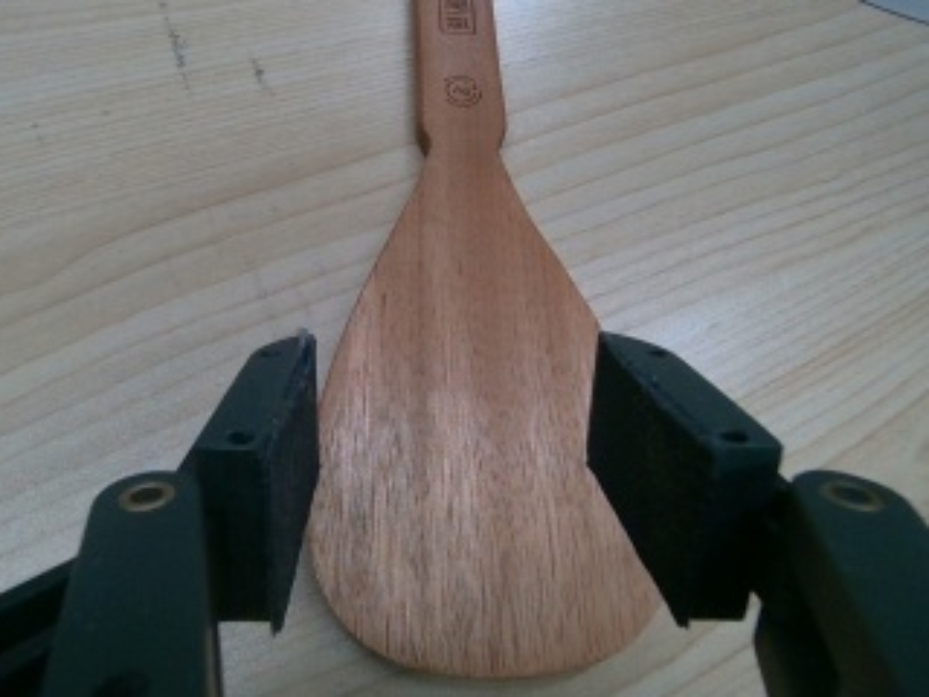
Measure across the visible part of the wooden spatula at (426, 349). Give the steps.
Physical span ≈ 6.3 cm
Endpoints: (332, 370), (591, 314)
Span in pixels = √((591 - 332)² + (370 - 314)²) = 265 px
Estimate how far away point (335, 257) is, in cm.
16.3
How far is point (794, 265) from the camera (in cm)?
17.2
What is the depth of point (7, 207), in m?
0.16
